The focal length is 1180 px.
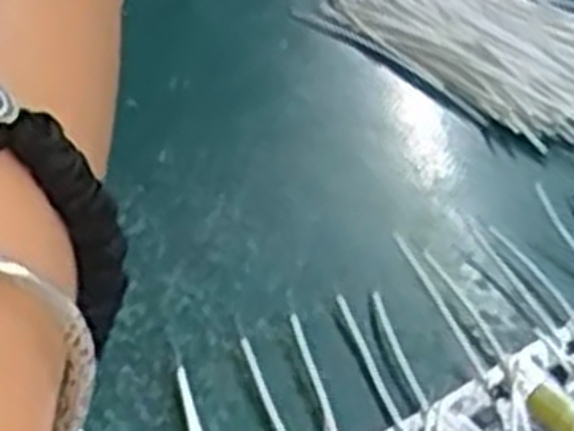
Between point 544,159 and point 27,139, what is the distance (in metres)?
0.16

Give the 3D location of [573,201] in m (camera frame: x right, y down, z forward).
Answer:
(0.075, -0.004, 0.304)

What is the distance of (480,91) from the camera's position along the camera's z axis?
0.34m

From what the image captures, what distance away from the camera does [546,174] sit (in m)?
0.32

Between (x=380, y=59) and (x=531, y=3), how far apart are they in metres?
0.07

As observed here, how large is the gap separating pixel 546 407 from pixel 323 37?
0.18 m

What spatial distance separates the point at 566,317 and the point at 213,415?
0.274ft

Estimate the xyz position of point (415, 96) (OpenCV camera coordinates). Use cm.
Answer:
(3.9, -3.6, 35.2)

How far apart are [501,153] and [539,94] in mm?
29

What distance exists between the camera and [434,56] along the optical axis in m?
0.36

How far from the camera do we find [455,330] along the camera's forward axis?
26.0cm

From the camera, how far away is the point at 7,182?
0.668 feet

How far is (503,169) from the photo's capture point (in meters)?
0.32

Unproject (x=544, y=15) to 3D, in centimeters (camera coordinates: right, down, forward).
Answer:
(8.7, -6.8, 39.2)

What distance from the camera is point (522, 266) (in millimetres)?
282

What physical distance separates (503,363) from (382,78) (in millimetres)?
134

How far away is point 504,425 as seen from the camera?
0.784 ft

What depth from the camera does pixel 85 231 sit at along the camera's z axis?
215 millimetres
